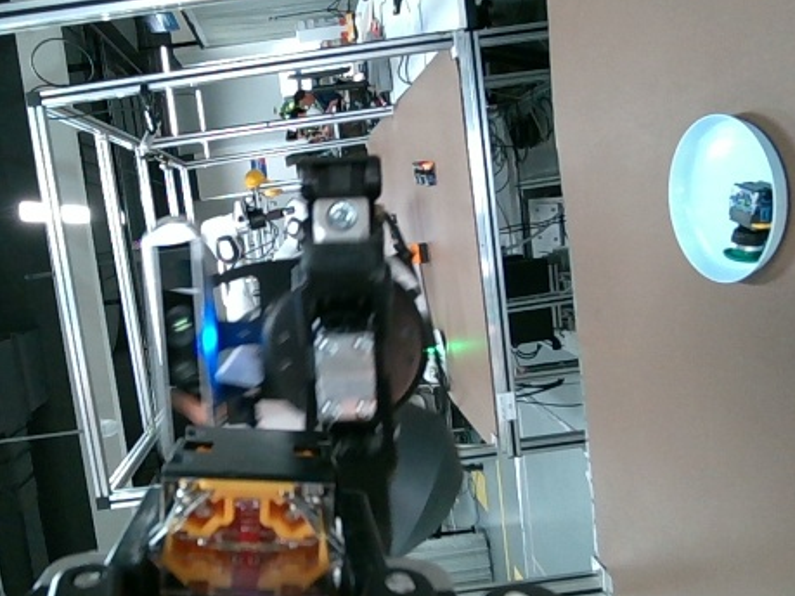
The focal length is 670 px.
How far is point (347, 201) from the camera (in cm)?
21.8
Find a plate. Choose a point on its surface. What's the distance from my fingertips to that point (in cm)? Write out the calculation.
Where the fingertips would meet: pixel (261, 529), depth ≈ 16.4 cm
Plate: pixel (723, 153), depth ≈ 71.8 cm
Ahead = object depth − fingertip depth = 71.8 − 16.4 = 55.4 cm
Right of the fingertips ≈ 46.2 cm
Down from the fingertips ≈ -20.2 cm
Straight-line distance = √(ahead² + right² + down²) = √(55.4² + 46.2² + (-20.2)²) = 74.9 cm
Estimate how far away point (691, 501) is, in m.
0.895
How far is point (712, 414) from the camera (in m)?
0.823
